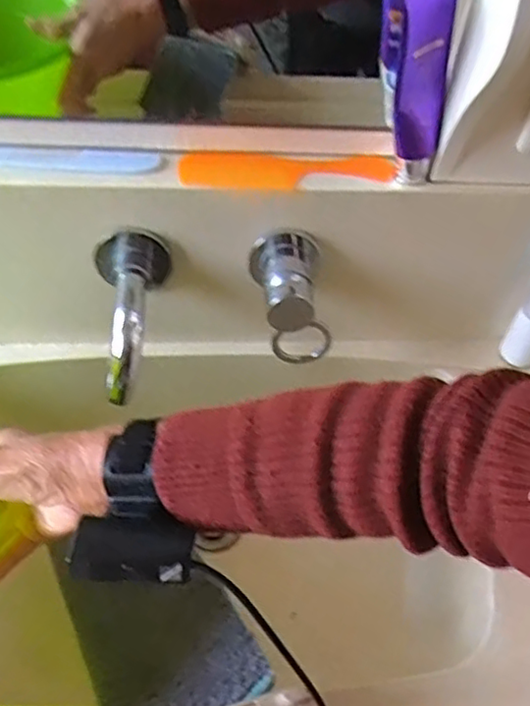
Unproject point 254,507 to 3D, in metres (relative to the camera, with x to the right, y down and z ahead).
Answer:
(-0.006, 0.089, 0.367)

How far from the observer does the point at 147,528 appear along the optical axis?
374mm

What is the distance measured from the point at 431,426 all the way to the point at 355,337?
14.61 inches

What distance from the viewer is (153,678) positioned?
465 mm

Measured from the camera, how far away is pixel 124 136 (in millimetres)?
572

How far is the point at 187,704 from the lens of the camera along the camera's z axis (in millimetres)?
436

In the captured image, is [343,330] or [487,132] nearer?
[487,132]

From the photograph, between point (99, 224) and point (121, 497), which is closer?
point (121, 497)

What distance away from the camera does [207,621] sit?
19.36 inches

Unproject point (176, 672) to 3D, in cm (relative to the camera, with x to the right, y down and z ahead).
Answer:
(-6.6, 23.6, 46.3)

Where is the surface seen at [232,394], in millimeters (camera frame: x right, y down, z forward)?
(-36, 46, 706)

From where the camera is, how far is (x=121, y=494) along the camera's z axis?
0.389m

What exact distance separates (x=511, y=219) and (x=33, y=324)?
470mm

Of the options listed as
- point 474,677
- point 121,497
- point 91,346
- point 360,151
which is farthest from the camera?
point 91,346

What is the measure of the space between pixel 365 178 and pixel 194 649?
1.374 feet

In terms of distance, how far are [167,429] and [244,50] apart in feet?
2.129

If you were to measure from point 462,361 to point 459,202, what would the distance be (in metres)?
0.198

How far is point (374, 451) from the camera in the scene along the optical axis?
33.6 centimetres

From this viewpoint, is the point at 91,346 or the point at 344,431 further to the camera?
the point at 91,346

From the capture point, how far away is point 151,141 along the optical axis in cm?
57.3

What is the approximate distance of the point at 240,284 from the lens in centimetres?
63.4

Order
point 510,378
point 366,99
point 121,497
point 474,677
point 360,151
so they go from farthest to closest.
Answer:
point 366,99
point 360,151
point 474,677
point 121,497
point 510,378

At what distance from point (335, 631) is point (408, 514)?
1.349 feet
